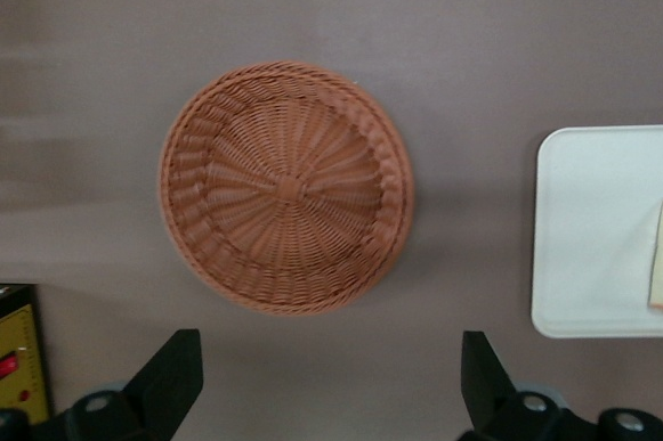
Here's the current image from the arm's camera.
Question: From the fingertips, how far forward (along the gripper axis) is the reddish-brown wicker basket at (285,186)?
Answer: Moving straight along its axis, the tool tip reaches the level of the reddish-brown wicker basket at (285,186) after 15.0 in.

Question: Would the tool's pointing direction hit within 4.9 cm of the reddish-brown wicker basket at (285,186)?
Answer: no

